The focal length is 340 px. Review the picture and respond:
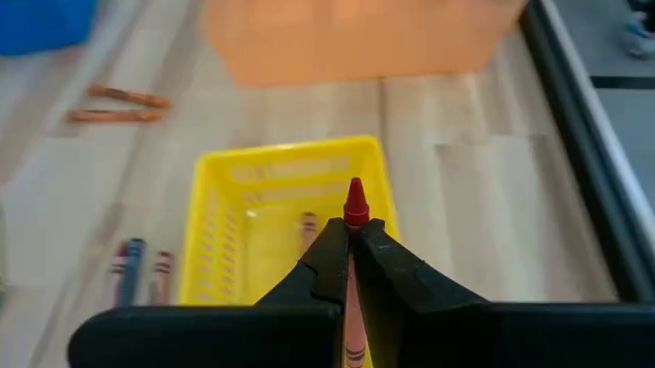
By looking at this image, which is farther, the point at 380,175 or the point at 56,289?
the point at 56,289

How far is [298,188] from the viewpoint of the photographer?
0.765ft

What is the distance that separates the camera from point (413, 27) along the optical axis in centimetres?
26.1

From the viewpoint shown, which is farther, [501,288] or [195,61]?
[195,61]

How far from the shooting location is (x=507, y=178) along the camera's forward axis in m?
0.252

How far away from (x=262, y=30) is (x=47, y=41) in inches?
10.29

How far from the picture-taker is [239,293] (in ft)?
0.709

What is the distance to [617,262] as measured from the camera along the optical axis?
0.688 ft

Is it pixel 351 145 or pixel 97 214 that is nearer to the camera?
pixel 351 145

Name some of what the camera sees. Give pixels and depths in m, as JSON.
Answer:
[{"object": "thin red wax crayon", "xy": [354, 220], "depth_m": 0.101}, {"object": "yellow slotted plastic bin", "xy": [226, 242], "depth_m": 0.215}]

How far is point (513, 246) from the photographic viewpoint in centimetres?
22.7

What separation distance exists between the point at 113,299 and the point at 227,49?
203 millimetres

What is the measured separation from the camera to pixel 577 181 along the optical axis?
0.806ft

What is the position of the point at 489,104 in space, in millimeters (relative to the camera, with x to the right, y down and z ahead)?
(139, -68, 289)

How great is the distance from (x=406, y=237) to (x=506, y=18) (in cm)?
18.6

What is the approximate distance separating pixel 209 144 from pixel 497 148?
23.5cm

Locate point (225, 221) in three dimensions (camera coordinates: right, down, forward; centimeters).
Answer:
(-6.6, 2.4, 21.8)

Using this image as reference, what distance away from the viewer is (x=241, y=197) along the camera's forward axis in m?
0.235
